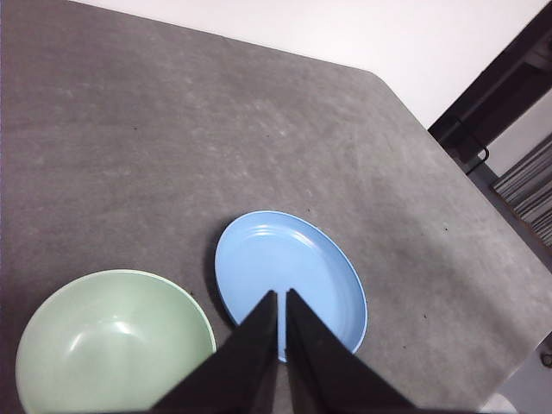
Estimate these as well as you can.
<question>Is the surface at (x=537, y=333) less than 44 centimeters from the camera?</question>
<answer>no</answer>
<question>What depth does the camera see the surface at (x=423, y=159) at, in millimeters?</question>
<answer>946 millimeters</answer>
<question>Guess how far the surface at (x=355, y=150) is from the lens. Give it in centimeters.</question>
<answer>78.8 centimeters</answer>
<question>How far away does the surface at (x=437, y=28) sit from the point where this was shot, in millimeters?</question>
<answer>1107 millimeters</answer>
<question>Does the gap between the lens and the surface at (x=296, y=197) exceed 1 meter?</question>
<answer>no</answer>
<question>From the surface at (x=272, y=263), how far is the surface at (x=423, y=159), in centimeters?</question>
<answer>61.6 centimeters</answer>
